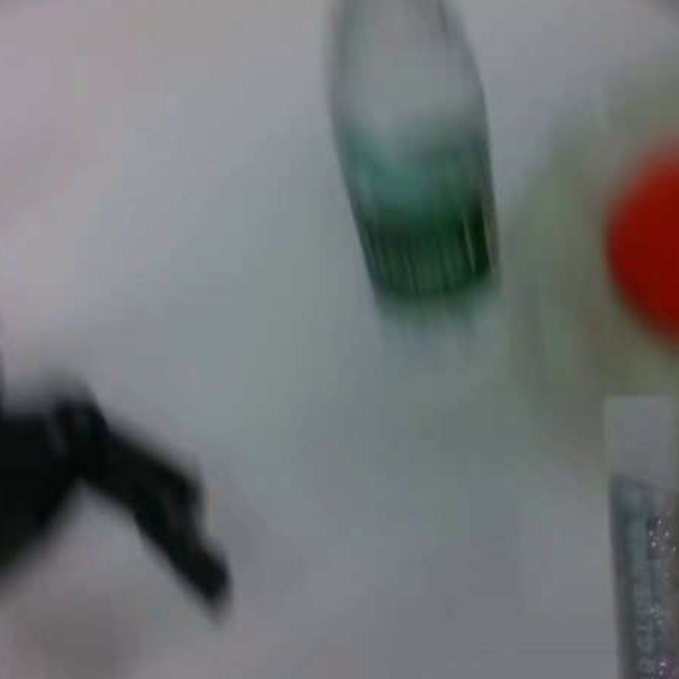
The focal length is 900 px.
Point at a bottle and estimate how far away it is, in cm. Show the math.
Location: (415, 156)
Endpoints: (336, 148), (488, 131)
Span in the image = sqrt((488 - 336)**2 + (148 - 131)**2) = 153 px
Physical span ~ 5.9 cm
Depth = focal length * physical span / span in the image = 900 * 5.9 / 153 = 34.7 cm
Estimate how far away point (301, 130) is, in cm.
54.4
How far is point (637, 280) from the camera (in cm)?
38.0
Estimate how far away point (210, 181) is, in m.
0.524
